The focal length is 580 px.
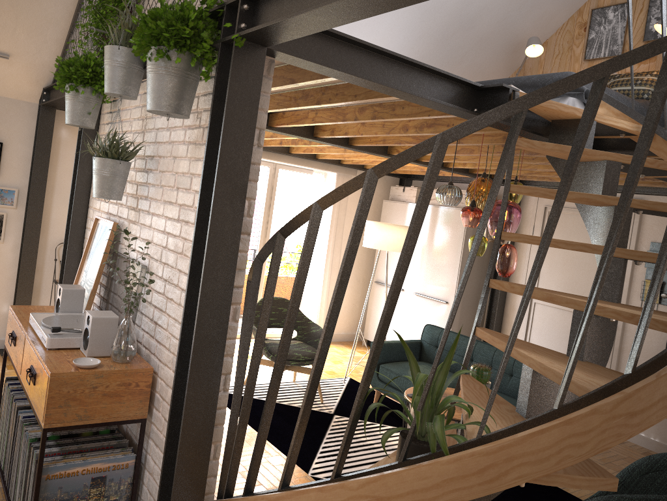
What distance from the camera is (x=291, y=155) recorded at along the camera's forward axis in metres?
6.97

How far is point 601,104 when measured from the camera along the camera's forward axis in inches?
138

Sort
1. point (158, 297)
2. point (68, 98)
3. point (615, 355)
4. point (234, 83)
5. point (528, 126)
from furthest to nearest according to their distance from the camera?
point (615, 355), point (68, 98), point (528, 126), point (158, 297), point (234, 83)

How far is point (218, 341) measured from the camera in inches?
85.9

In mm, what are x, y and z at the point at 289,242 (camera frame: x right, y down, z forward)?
(-576, 215, 7557)

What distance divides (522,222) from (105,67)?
202 inches

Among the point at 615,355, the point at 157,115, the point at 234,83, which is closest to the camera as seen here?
the point at 234,83

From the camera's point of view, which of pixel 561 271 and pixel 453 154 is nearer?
pixel 453 154

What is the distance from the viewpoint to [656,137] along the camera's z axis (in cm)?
321

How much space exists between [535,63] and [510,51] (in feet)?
1.18

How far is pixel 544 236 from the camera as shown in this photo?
175 cm

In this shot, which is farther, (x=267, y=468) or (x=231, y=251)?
(x=267, y=468)

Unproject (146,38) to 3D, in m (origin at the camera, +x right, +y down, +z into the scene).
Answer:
(-0.72, -0.72, 2.21)

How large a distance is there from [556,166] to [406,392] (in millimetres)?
1844

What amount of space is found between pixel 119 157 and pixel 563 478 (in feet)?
7.81

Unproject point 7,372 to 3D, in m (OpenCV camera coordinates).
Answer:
(-2.79, 1.26, 4.94)

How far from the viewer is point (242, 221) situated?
2186 mm

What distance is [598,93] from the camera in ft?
5.62

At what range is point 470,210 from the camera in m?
3.83

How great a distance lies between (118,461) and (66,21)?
3795 millimetres

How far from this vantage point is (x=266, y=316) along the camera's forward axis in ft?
7.50

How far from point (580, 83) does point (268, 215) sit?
19.1ft

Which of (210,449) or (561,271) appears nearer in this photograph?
(210,449)
